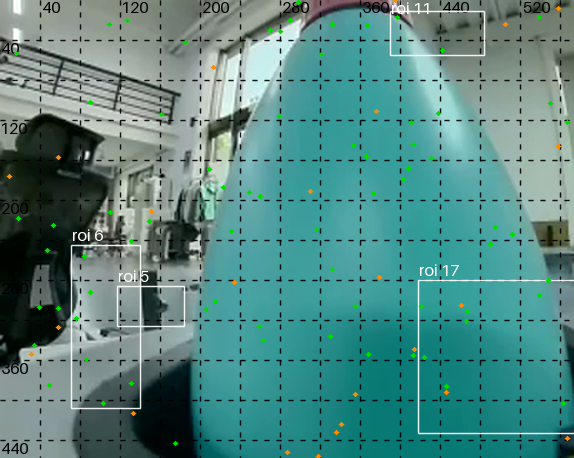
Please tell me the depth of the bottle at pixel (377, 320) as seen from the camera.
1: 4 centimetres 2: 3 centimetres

1

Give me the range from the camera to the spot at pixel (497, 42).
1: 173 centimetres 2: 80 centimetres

1

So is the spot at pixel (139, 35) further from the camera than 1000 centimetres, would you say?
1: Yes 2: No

2

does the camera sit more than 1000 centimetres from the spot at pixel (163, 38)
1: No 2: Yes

1

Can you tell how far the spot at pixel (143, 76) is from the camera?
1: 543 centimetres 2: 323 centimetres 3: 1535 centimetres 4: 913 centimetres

1

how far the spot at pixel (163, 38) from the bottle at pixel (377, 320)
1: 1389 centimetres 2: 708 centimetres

2

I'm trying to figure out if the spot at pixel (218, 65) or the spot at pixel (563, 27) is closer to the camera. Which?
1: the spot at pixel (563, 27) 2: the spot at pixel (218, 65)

1

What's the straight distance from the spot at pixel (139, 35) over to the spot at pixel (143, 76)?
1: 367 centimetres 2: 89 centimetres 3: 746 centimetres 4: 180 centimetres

2

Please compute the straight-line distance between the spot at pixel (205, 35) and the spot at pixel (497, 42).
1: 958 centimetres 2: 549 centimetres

2

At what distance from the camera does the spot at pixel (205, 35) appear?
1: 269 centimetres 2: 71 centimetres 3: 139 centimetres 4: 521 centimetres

4

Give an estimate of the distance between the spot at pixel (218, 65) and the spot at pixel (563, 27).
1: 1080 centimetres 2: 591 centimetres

2

